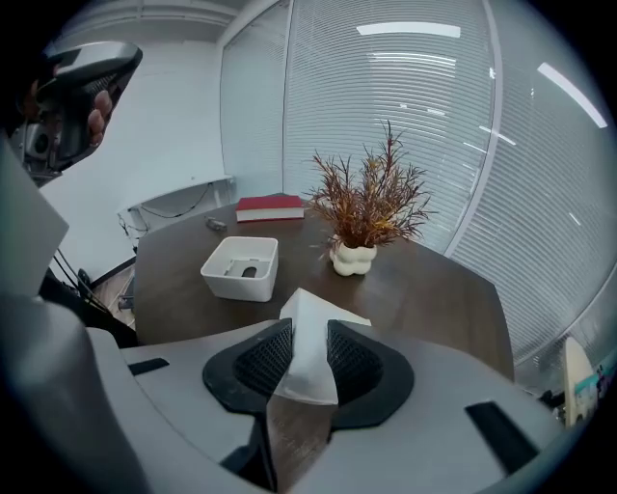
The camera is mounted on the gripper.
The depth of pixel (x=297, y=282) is 30.2 centimeters.
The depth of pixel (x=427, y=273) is 34.5 centimeters.
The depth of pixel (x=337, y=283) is 30.7 centimeters.
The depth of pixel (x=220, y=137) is 125.3 centimeters.
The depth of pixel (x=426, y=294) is 28.2 centimeters.
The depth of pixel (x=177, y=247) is 36.7 centimeters.
